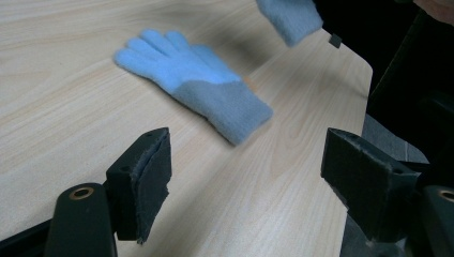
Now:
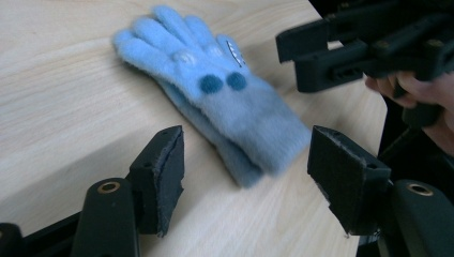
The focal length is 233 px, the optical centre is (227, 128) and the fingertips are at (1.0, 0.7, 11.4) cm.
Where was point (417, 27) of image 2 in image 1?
out of view
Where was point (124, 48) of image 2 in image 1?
[123, 62]
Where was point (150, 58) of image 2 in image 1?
[141, 66]
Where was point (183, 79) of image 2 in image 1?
[165, 78]
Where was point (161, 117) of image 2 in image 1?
[160, 105]
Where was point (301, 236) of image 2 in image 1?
[295, 178]
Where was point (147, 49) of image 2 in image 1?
[138, 60]
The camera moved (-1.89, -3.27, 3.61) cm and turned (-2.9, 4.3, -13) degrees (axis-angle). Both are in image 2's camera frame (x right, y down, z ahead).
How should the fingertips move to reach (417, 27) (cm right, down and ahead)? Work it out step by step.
In image 1: out of view, so can't triangulate
Estimated depth ≈ 13.1 cm
Right of the camera ≈ 10.8 cm
Down from the camera ≈ -5.8 cm
From the fingertips = (right, down, depth) - fingertips = (10.8, -5.8, 13.1) - (1.0, 0.7, 11.4) = (9.8, -6.5, 1.7) cm
Would closing now pinch that exact spot? no
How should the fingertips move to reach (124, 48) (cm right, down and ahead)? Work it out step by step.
In image 1: (123, 62)
Lens distortion: small
With the camera's turn undone = (123, 62) rotated by (2.9, -4.3, 13) degrees = (119, 21)
Disparity in y = 21 - 48 = -27 px
Pixels from centre = 21 - 128 = -107 px
Depth = (focal length × move down - pixels from centre × move ahead) / disparity = (233 × (-3.27) - (-107) × 3.61) / (-27) = (-761.91 - (-386.27)) / (-27) = -375.64 / (-27) = 13.9 cm
Right of the camera = (x - centre x) × depth / focal length = (124 - 227) × 13.9 / 233 = -6.1 cm
Down from the camera = (y - centre y) × depth / focal length = (48 - 128) × 13.9 / 233 = -4.8 cm
From the fingertips = (right, down, depth) - fingertips = (-6.1, -4.8, 13.9) - (1.0, 0.7, 11.4) = (-7.1, -5.5, 2.5) cm
Would closing now pinch that exact spot? no
